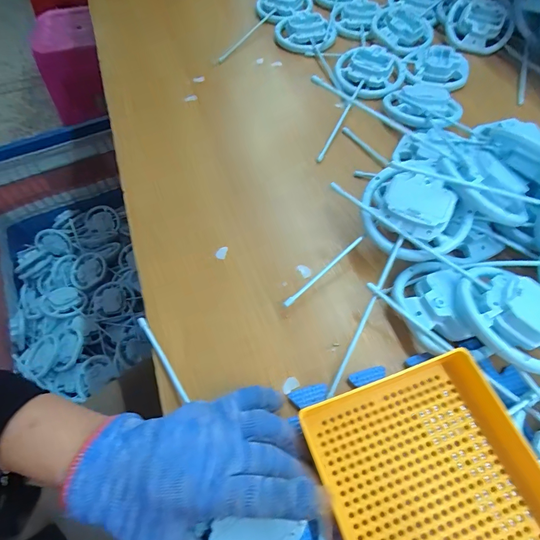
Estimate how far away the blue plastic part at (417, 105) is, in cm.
49.9
